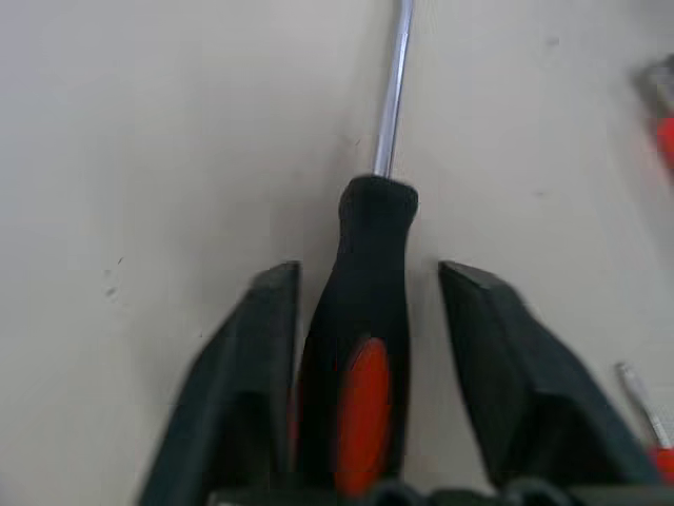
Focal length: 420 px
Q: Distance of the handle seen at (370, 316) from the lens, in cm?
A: About 9.2 cm from the camera.
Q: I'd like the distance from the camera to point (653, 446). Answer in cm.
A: I'd estimate 9.5 cm.
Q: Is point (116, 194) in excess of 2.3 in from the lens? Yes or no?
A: Yes
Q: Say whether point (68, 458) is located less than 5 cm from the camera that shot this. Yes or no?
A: No
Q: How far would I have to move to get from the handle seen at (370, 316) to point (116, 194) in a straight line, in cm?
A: 7.4 cm
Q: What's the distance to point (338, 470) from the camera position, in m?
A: I'd estimate 0.076 m.
